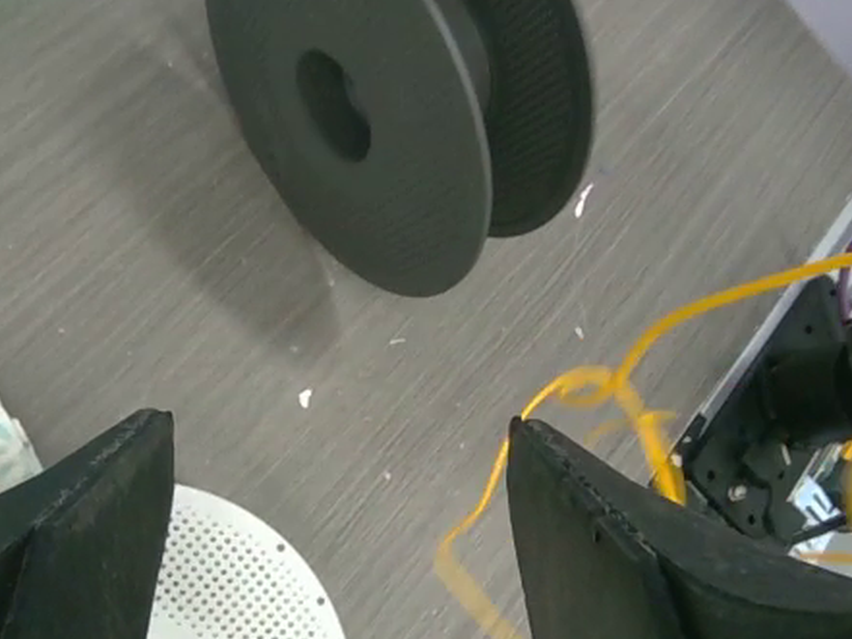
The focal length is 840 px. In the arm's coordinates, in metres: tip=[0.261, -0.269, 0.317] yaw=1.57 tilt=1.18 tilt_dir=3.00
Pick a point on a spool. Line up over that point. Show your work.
Spool: pixel (395, 18)
Spot straight below the gripper: (153, 524)
Error right in the picture ≈ 0.055 m
Error up in the picture ≈ 0.175 m
Picture right, in the arm's axes = (cos(yaw), sin(yaw)) = (cos(1.57), sin(1.57)) = (0.001, 1.000)
Picture up, in the arm's axes = (-sin(yaw), cos(yaw)) = (-1.000, 0.001)
Move = error right * picture right + error up * picture up = 0.055 * (0.001, 1.000) + 0.175 * (-1.000, 0.001) = (-0.175, 0.055) m
Target = tip + move = (0.261, -0.269) + (-0.175, 0.055) = (0.086, -0.214) m
Length of the move = sqrt((-0.175)^2 + 0.055^2) = 0.183 m
Lined up to begin with (within 0.02 m)? 0.183 >= 0.02, so no
